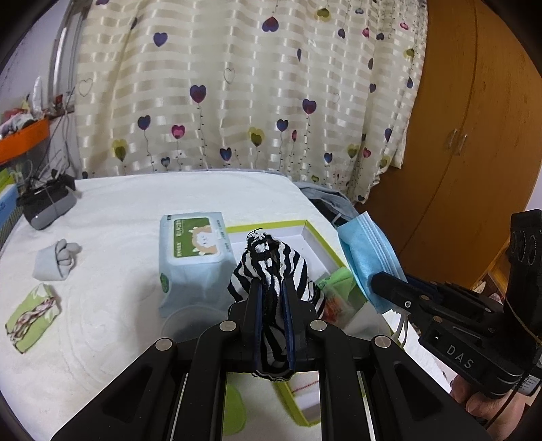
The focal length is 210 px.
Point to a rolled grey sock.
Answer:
(56, 259)

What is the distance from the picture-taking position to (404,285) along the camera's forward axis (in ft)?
0.419

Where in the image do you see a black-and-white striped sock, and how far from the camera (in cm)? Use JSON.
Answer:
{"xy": [271, 265], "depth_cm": 12.0}

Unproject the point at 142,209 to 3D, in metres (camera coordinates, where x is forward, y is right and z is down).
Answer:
(0.349, -0.248, -0.040)

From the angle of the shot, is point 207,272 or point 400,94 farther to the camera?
point 400,94

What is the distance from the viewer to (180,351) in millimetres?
67

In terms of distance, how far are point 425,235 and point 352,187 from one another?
0.444 metres

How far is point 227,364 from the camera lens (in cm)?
6.6

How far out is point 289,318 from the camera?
84mm

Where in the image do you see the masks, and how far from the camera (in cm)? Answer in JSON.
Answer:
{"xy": [366, 254], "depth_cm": 15.6}

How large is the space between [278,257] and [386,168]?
3.246 feet

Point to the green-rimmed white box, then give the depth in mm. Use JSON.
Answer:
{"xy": [314, 233], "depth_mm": 349}

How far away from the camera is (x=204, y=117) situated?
1.950ft

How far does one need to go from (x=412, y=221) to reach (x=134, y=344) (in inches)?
41.68

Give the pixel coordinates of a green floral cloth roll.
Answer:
[32,317]

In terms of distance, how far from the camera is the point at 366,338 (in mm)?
187

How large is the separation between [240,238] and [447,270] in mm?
897

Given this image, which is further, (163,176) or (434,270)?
(434,270)

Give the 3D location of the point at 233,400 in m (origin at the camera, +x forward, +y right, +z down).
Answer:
(0.117, -0.028, 0.128)

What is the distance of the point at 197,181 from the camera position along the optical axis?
464 mm

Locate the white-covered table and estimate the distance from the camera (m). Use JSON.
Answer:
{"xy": [118, 210], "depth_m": 0.332}

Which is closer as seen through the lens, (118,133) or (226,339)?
(226,339)

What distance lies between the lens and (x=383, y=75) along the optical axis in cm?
61.7
